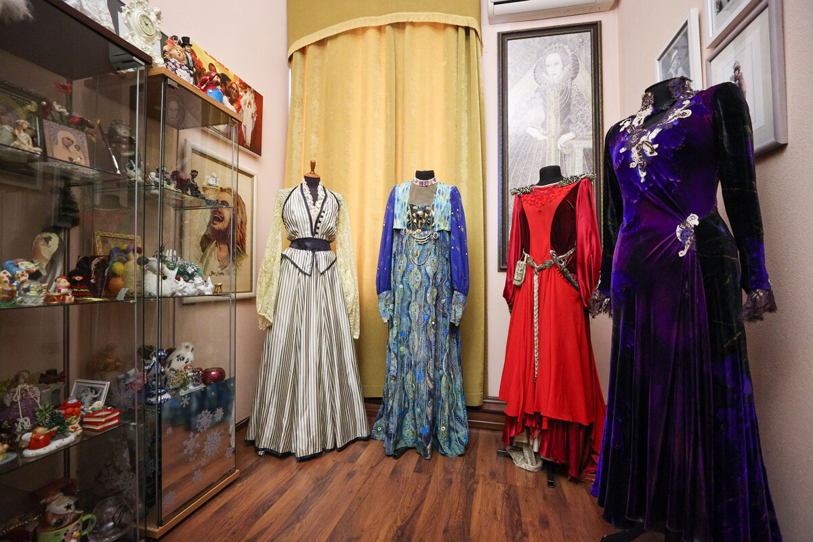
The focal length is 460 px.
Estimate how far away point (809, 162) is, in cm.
133.9
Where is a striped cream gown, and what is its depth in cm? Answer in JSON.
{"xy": [309, 330], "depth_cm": 235.4}
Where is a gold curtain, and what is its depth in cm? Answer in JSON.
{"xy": [386, 143], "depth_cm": 285.4}
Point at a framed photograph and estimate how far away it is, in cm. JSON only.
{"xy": [546, 110], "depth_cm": 275.7}
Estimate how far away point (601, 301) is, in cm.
169.8
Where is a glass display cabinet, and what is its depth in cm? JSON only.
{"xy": [188, 299], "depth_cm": 187.4}
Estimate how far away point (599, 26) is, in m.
2.725
